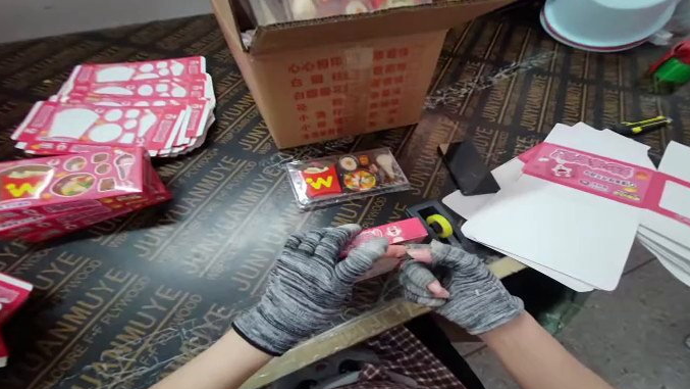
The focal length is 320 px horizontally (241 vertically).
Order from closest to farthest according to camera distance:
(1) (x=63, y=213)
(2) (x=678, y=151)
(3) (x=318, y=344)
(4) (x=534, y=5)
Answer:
(3) (x=318, y=344)
(1) (x=63, y=213)
(2) (x=678, y=151)
(4) (x=534, y=5)

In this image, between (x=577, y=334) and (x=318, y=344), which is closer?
(x=318, y=344)

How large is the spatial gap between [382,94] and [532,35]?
601mm

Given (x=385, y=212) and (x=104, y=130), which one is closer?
(x=385, y=212)

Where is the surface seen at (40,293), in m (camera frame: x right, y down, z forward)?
(-0.403, 0.177, 0.452)

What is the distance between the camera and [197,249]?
0.496 metres

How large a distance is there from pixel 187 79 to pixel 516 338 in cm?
78.0

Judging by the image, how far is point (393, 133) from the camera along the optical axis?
2.057 feet

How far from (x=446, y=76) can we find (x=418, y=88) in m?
0.234

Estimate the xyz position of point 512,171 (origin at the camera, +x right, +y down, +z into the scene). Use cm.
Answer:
(30.2, -5.4, 56.4)

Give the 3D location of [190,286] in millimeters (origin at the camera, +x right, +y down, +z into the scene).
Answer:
(-215, 172, 463)

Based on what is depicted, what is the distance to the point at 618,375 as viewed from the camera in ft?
2.963

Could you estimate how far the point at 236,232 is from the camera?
512 millimetres

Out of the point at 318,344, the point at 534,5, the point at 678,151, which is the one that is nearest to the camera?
the point at 318,344

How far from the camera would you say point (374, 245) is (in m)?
0.278

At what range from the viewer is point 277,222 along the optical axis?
523mm

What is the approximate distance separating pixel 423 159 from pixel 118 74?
63.9 centimetres

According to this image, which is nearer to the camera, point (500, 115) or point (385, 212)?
point (385, 212)

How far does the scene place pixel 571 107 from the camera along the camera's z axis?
671 millimetres

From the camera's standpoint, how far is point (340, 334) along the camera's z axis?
40.0 centimetres

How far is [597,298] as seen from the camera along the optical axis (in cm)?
99.2

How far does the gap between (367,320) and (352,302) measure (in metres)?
0.043

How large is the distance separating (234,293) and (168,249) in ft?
0.448
